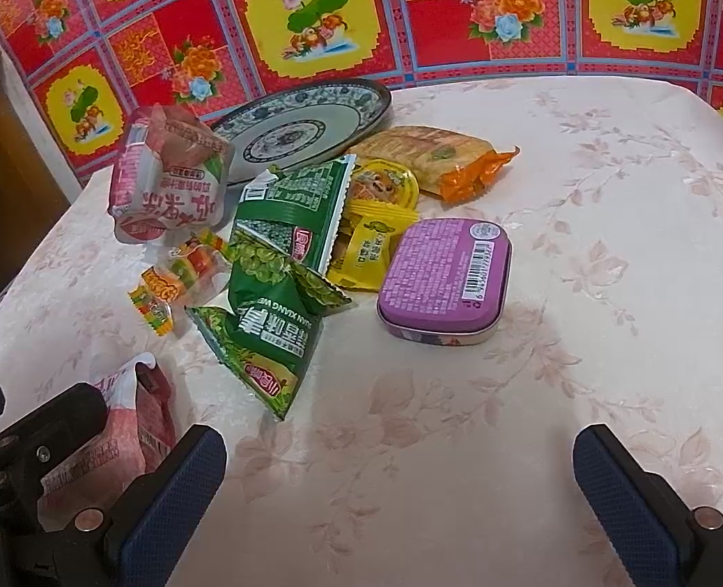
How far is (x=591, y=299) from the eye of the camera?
15.1 cm

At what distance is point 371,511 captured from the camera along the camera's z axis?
121 millimetres

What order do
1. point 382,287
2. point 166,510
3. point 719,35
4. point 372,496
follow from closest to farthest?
point 166,510 → point 372,496 → point 382,287 → point 719,35

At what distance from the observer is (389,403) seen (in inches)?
5.79

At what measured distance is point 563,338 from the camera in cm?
14.4

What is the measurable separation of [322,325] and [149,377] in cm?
7.7

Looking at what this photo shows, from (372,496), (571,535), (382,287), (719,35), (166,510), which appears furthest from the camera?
(719,35)

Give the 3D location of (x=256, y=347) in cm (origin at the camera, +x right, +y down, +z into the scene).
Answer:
(-3.8, 1.9, 15.1)

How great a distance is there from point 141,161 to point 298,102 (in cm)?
21.0

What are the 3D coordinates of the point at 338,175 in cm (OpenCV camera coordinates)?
(-1.1, -5.3, 18.5)

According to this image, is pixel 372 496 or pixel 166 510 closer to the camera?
pixel 166 510

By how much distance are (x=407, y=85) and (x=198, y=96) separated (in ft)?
0.680

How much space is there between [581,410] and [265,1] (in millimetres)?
377

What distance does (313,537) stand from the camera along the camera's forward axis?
119mm

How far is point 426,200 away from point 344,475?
0.482ft

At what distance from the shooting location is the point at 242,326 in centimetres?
14.8

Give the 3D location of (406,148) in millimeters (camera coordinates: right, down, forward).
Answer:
(23, -78, 221)

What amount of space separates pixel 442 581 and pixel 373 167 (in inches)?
7.47

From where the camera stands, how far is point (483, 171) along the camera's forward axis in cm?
19.9

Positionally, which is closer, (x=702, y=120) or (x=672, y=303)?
(x=672, y=303)

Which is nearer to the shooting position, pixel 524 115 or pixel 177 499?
pixel 177 499

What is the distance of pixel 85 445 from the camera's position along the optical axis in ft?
0.400

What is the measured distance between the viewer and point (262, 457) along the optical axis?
0.474ft
